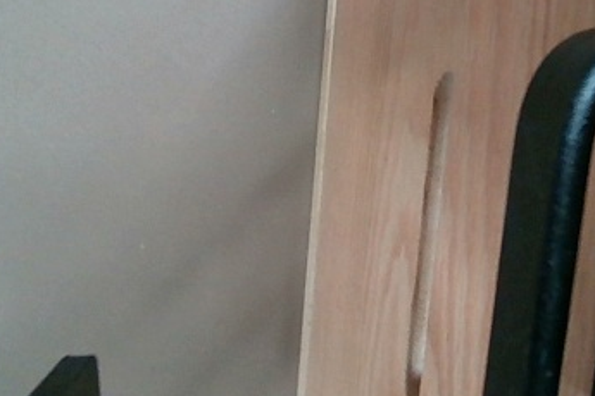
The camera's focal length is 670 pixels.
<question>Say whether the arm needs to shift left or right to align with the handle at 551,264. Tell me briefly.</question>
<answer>Compared with the jaws, the handle at 551,264 is off to the right.</answer>
